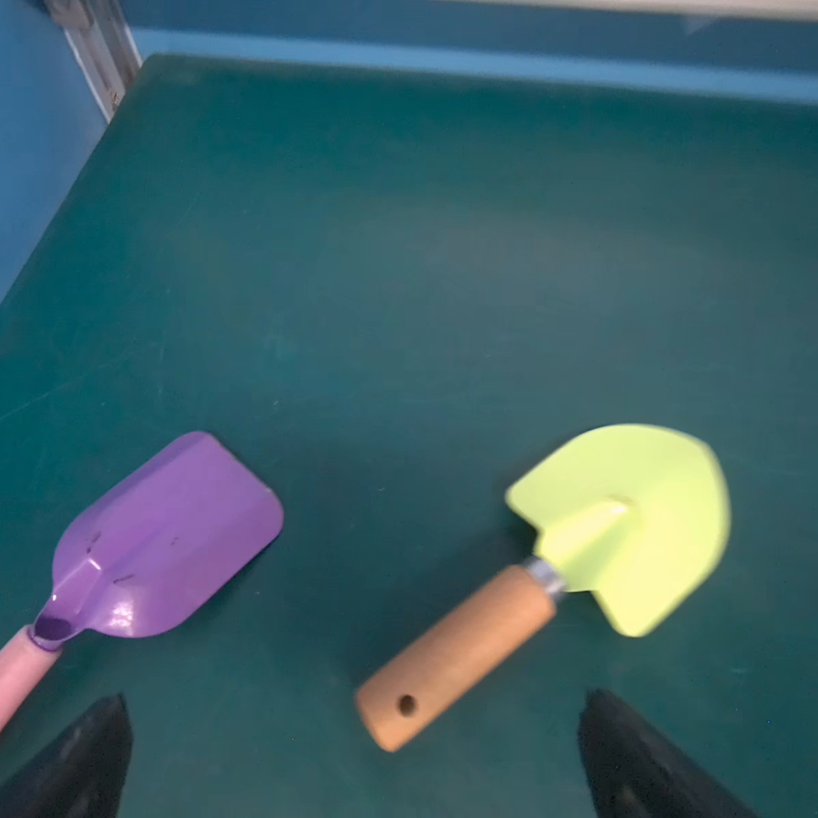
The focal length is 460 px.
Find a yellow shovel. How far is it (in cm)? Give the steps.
Location: (627, 523)
Edges: (369, 729), (712, 453)
Size in pixels = √((712 − 369)² + (729 − 453)²) = 440 px
Real size ≈ 19.1 cm
Distance = focal length × real size / size in pixels = 460 × 19.1 / 440 = 20.0 cm
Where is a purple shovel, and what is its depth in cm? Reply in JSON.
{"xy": [167, 539], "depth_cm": 20.0}
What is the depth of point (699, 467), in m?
0.210
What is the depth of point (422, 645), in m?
0.178
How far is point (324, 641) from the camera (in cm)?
19.4
